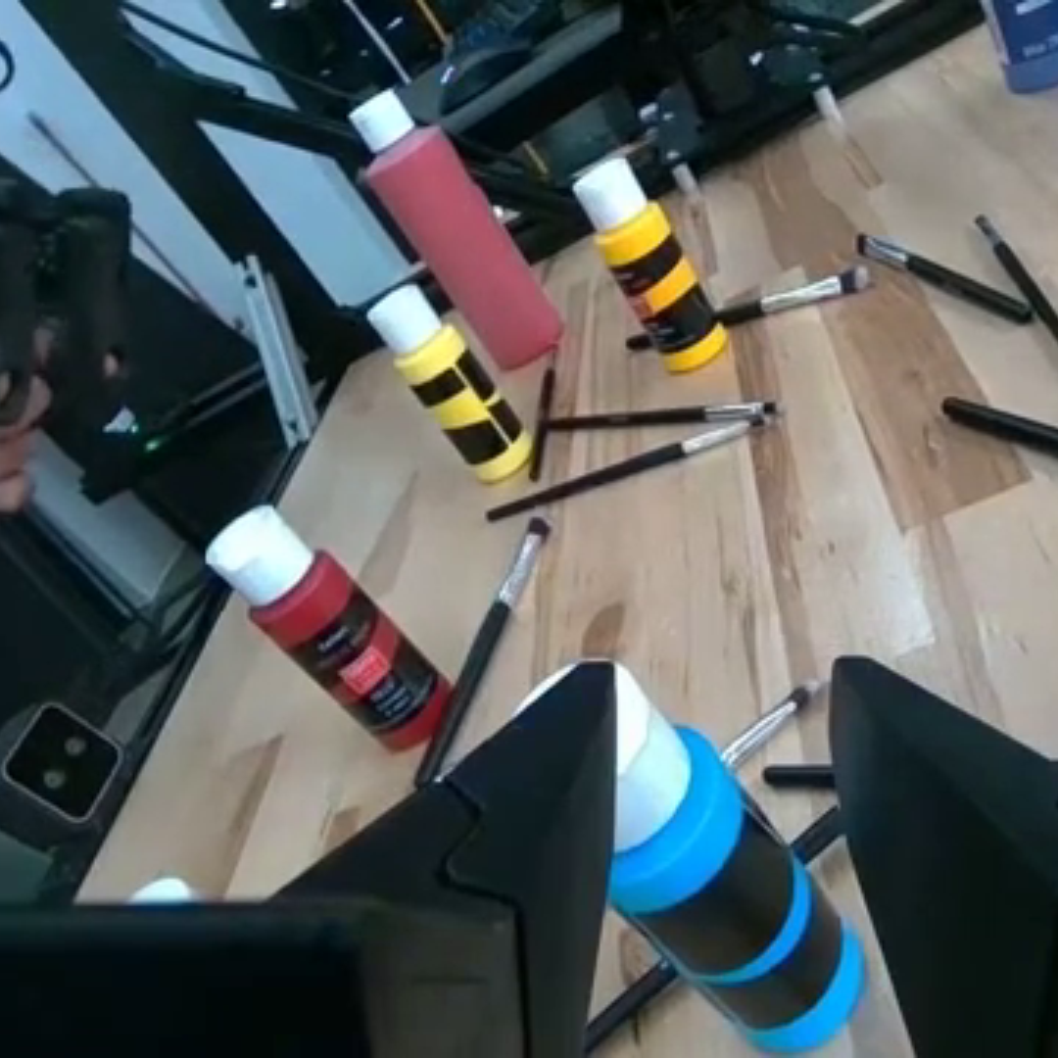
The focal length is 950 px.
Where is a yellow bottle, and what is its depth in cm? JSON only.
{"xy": [639, 245], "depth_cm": 42.9}
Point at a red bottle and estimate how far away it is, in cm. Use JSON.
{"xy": [424, 186], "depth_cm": 51.4}
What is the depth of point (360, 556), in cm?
49.9
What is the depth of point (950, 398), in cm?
34.8
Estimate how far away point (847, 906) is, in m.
0.223
